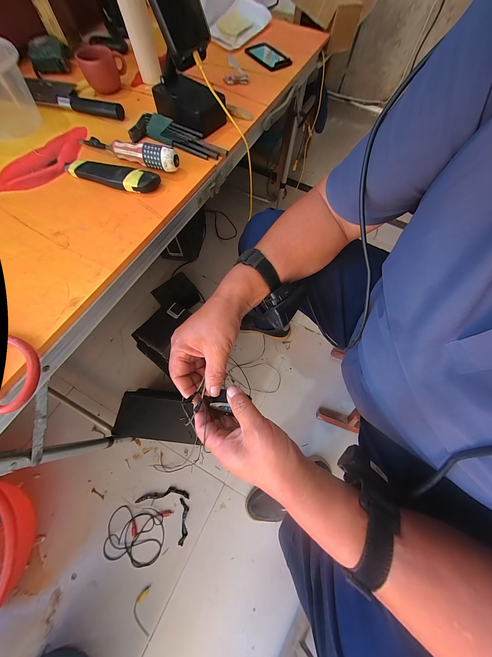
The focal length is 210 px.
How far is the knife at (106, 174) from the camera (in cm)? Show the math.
Edge pixels: (64, 168), (160, 184)
Actual span parallel to the image plane ~ 15.4 cm
Span in pixels = sqrt((160 - 64)**2 + (184 - 168)**2) = 97 px
Distance from the camera = focal length * actual span / span in pixels = 210 * 15.4 / 97 = 33.3 cm
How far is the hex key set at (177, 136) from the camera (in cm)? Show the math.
Edge pixels: (130, 128), (228, 152)
Actual span parallel to the image plane ~ 18.3 cm
Span in pixels = sqrt((228 - 130)**2 + (152 - 128)**2) = 101 px
Distance from the camera = focal length * actual span / span in pixels = 210 * 18.3 / 101 = 38.0 cm
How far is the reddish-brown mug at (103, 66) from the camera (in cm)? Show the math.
Edge pixels: (77, 63), (126, 63)
Actual span parallel to the image plane ~ 9.9 cm
Span in pixels = 126 - 77 = 49 px
Distance from the camera = focal length * actual span / span in pixels = 210 * 9.9 / 49 = 42.4 cm
